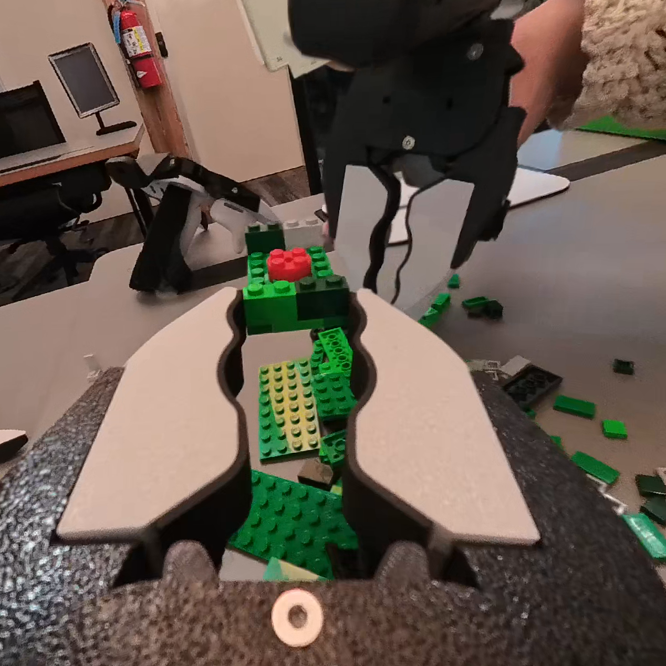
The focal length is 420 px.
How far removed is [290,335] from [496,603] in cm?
25.4

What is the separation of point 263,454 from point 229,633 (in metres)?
0.165

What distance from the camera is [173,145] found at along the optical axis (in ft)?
7.093

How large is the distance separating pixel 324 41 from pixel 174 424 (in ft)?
0.398

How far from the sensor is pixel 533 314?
0.927 ft

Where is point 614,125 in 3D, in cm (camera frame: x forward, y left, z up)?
(56.4, -34.7, 26.1)

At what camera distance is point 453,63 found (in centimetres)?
18.4

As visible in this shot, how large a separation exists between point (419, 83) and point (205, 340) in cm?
16.2

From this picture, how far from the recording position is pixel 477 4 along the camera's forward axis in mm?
158

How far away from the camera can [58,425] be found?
75mm

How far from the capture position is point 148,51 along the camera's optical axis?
6.056 ft

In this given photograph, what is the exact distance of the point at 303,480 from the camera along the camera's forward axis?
19.4cm

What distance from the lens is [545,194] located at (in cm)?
43.6

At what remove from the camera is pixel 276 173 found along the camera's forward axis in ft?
12.366

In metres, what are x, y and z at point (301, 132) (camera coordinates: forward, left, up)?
(1.487, 0.125, 0.719)

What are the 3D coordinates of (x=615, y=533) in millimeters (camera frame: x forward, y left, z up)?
(68, -41, -29)
